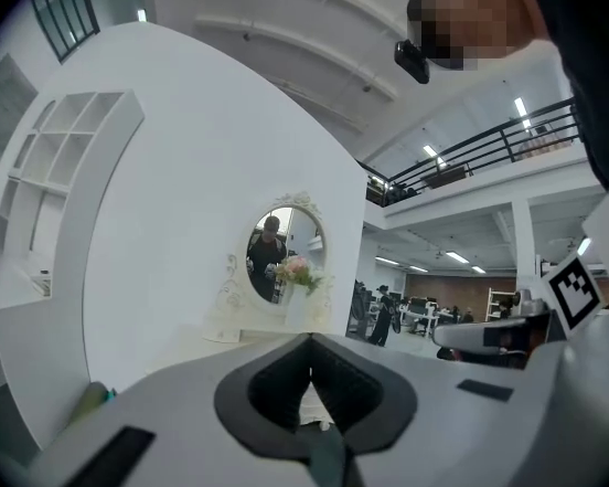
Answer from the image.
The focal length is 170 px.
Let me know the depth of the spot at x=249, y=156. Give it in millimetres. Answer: 926 millimetres.
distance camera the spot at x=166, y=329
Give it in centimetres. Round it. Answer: 65 centimetres.
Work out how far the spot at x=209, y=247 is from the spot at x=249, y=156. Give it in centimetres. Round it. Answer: 58 centimetres.
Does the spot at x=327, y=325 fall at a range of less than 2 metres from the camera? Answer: Yes.
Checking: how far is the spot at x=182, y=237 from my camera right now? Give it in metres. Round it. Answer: 0.75 metres.
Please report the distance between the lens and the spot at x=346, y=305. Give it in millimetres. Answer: 1070 millimetres.
